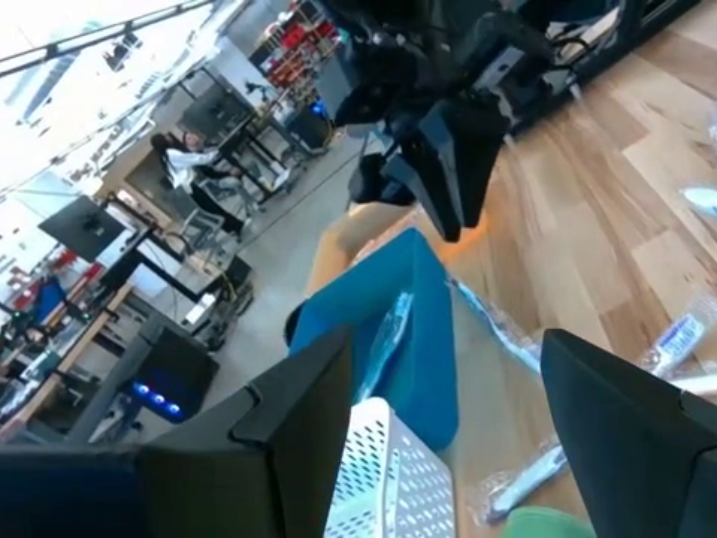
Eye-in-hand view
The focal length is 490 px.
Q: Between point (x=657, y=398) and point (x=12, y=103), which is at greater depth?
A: point (x=12, y=103)
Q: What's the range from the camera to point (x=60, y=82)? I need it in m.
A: 4.94
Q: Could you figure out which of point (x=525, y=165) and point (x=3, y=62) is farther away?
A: point (x=3, y=62)
